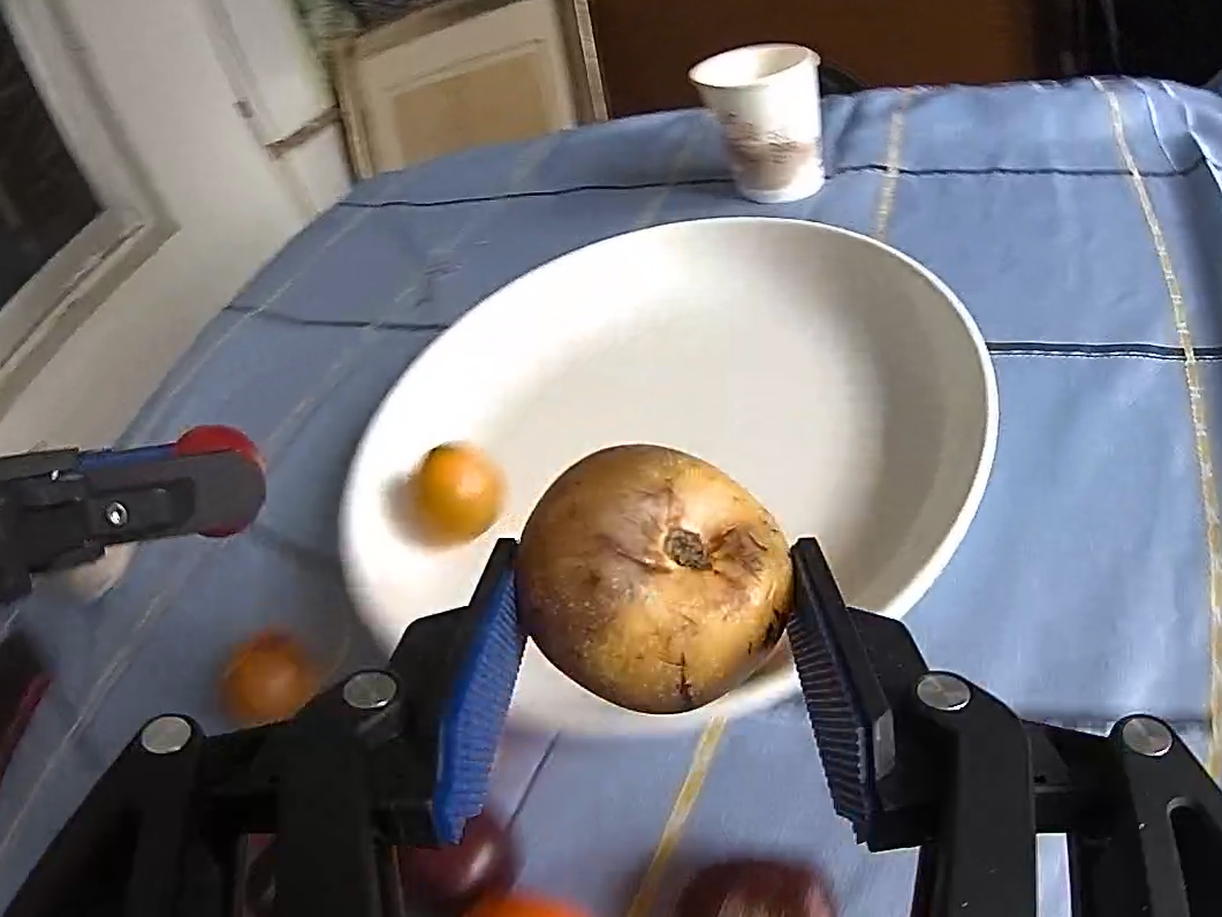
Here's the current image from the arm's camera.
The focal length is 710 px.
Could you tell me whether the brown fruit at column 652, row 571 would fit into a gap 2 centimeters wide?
nope
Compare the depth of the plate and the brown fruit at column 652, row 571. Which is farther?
the plate
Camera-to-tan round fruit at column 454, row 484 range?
26.3 centimeters
